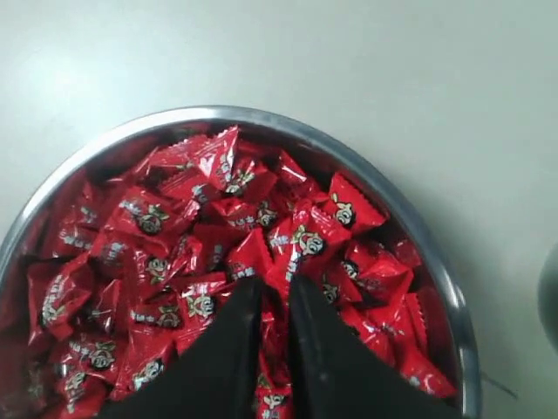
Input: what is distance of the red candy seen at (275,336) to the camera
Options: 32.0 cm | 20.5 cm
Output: 20.5 cm
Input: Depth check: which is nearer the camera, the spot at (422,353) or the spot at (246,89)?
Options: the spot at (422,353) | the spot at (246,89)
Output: the spot at (422,353)
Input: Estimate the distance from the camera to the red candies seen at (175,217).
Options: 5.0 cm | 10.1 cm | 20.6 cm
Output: 20.6 cm
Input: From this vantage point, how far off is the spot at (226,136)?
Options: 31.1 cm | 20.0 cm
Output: 20.0 cm
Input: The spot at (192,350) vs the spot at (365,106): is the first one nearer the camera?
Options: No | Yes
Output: Yes
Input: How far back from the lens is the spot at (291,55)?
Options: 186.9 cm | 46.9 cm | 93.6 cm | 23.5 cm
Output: 23.5 cm
